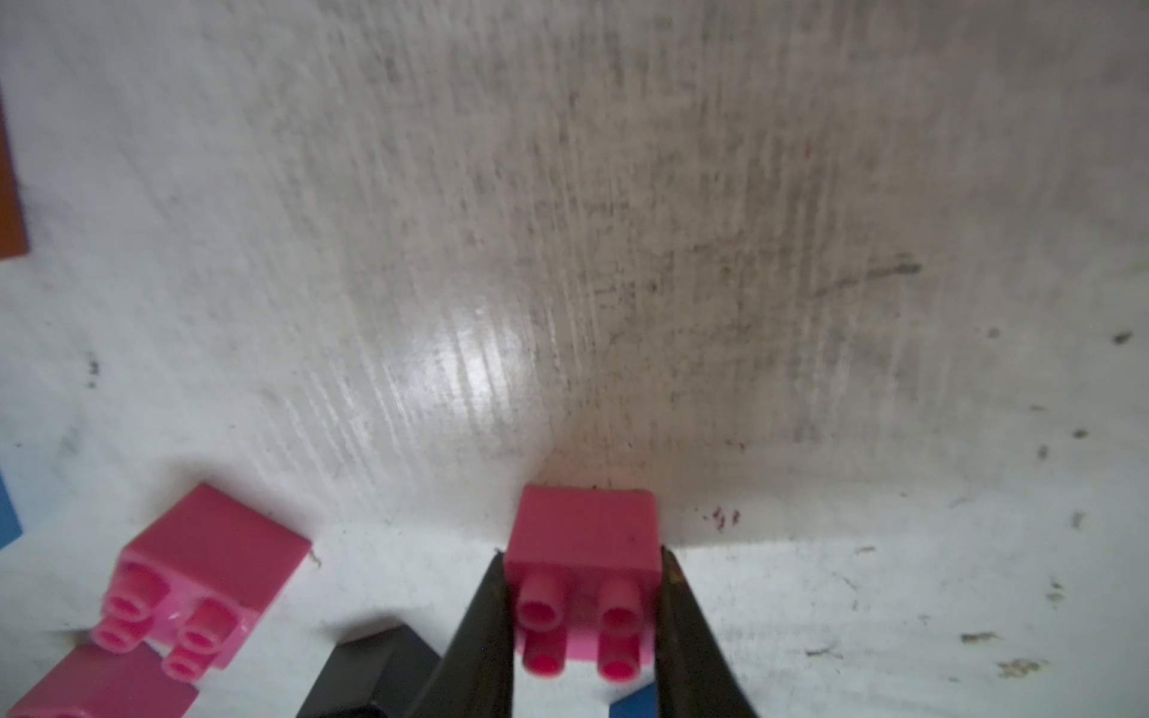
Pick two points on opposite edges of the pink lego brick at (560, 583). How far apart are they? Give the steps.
Real span ~ 3.1 cm
Edges: (507, 581), (658, 587)
Span in the image = sqrt((658 - 507)**2 + (587 - 581)**2) = 151 px
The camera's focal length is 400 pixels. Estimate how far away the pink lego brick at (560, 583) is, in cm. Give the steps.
Depth = focal length * real span / span in the image = 400 * 3.1 / 151 = 8.2 cm
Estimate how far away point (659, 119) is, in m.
0.066
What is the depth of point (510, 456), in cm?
9.5
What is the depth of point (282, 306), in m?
0.082
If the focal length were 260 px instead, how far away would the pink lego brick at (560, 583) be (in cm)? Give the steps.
Depth = focal length * real span / span in the image = 260 * 3.1 / 151 = 5.3 cm
